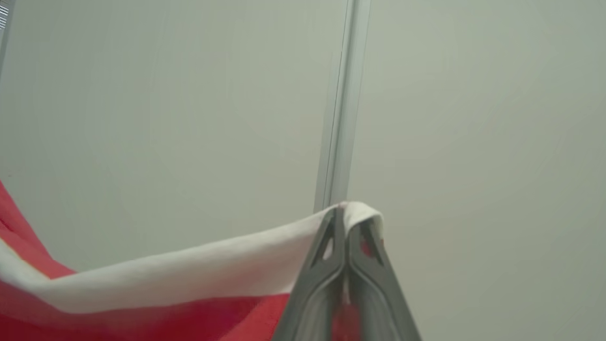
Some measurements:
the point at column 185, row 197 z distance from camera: 29.1 in
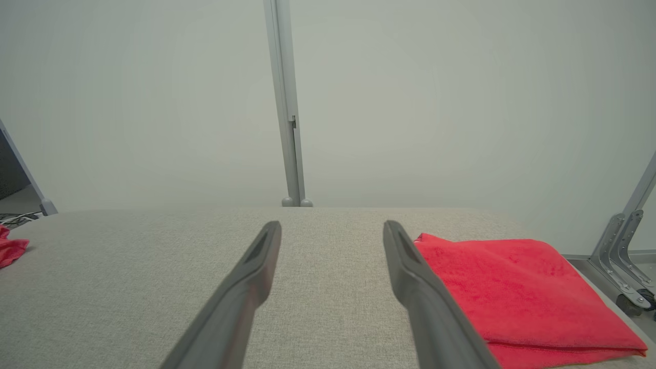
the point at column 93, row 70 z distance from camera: 28.4 in
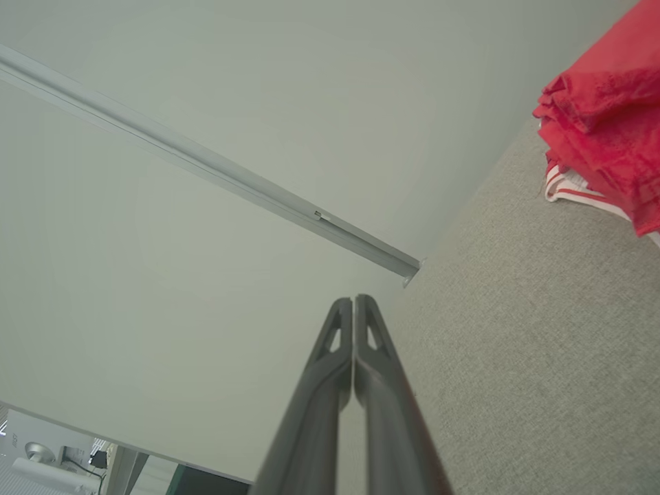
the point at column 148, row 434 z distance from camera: 42.5 in
